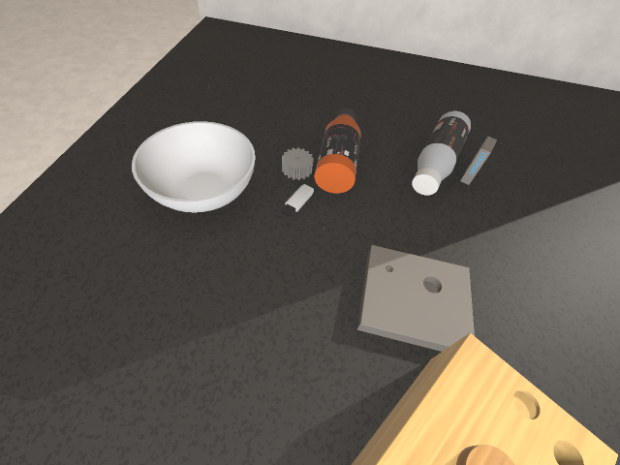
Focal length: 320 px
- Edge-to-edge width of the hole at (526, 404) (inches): 0.6 inches
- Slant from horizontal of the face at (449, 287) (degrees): 0 deg
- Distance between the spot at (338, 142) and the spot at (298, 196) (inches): 3.0 inches
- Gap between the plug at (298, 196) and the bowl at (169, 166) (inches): 1.8 inches
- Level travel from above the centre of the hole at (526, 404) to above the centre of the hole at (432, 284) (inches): 4.3 inches
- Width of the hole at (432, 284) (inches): 0.7 inches
